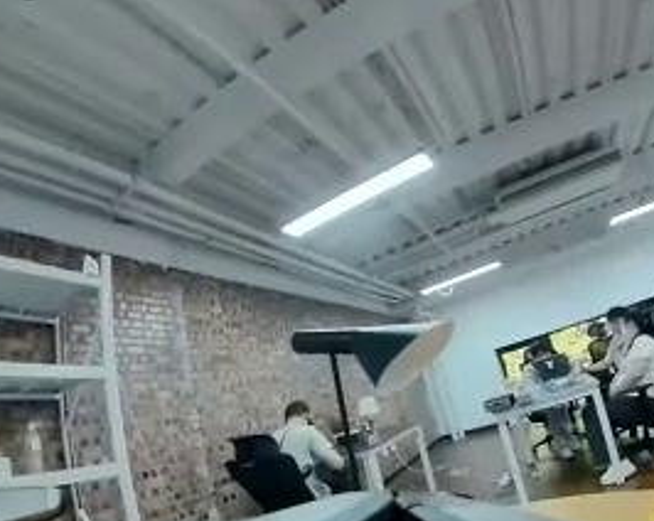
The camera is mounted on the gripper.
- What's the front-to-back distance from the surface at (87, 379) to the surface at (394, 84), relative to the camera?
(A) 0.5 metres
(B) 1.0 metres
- (B) 1.0 metres
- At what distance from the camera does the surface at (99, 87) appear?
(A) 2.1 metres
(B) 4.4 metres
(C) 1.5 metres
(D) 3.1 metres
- (A) 2.1 metres
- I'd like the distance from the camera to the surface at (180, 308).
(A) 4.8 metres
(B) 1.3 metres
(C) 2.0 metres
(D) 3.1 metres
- (D) 3.1 metres
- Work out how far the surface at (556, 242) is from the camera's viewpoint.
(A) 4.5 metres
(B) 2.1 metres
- (A) 4.5 metres
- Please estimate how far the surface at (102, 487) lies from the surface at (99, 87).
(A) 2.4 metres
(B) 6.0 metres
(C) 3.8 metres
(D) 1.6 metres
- (A) 2.4 metres
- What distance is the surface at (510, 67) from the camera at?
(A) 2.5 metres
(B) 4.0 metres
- (A) 2.5 metres
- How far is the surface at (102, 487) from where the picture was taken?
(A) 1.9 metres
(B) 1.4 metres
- (A) 1.9 metres
